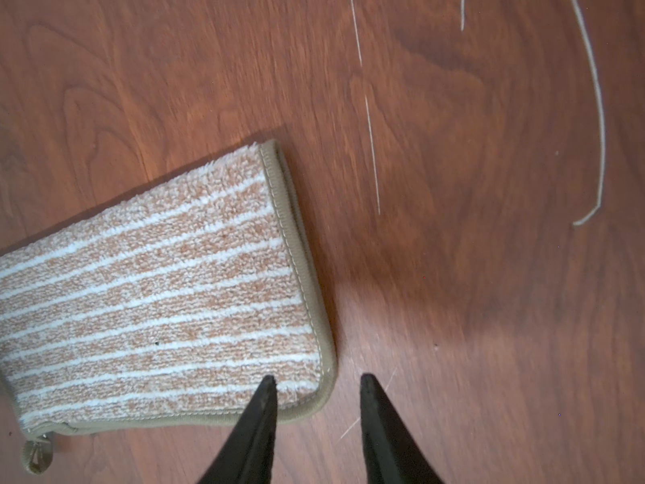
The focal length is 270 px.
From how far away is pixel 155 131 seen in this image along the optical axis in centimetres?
14.5

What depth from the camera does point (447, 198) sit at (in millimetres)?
112

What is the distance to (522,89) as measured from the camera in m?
0.10

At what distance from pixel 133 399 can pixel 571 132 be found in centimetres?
25.8

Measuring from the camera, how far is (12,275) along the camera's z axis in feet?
0.62

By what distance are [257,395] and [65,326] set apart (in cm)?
18.0

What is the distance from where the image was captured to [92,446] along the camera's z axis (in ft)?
0.66

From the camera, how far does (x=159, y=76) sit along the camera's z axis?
5.51 inches

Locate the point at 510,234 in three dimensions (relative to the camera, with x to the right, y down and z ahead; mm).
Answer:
(75, -3, 108)

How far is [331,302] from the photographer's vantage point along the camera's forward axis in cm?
13.4

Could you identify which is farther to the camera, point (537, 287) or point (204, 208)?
point (204, 208)

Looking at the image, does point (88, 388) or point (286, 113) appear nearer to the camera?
point (286, 113)

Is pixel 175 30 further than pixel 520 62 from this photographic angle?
Yes

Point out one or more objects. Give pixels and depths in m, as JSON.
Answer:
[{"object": "dishcloth", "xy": [149, 301], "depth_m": 0.158}]

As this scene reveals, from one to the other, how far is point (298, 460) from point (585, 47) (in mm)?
215

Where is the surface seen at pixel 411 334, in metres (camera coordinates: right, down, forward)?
(0.041, 0.040, 0.125)

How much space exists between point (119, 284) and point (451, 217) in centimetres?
18.4

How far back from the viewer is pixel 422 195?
11.5cm
